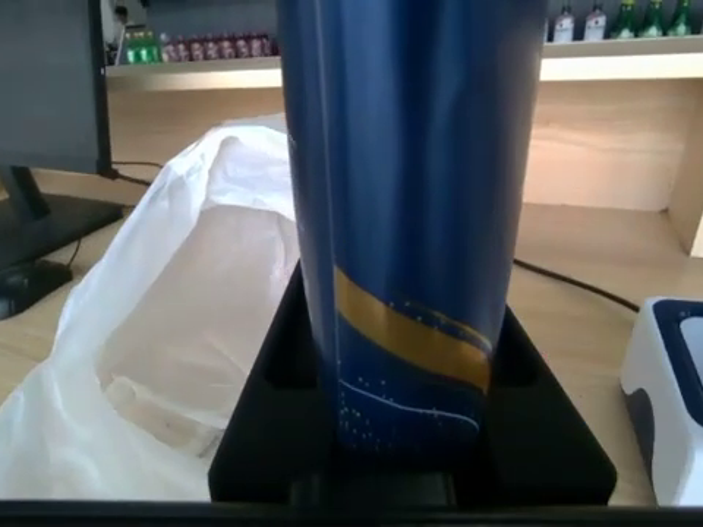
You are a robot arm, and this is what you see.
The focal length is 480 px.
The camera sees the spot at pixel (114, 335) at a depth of 296 mm.
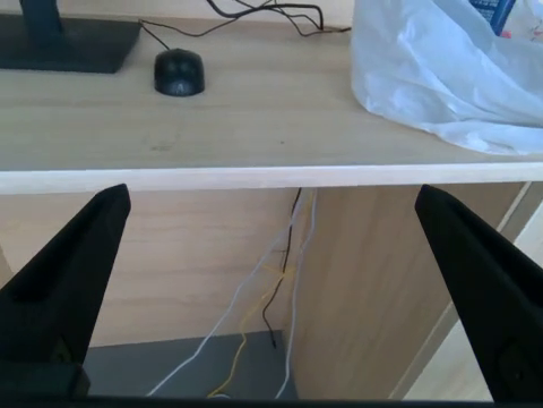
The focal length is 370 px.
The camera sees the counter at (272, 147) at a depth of 293 mm.
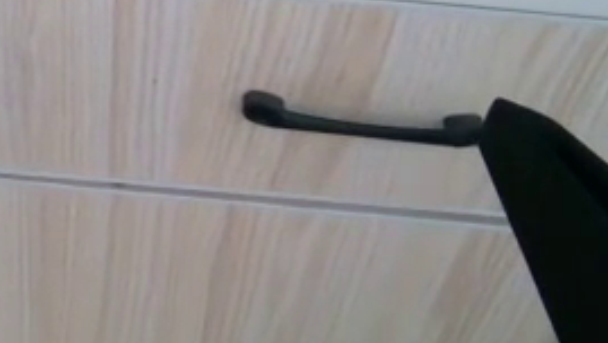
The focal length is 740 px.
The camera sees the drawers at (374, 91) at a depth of 406 mm.
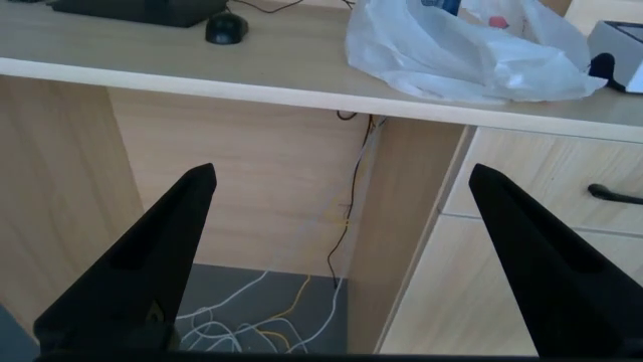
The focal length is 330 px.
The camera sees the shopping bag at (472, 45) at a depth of 296 mm.
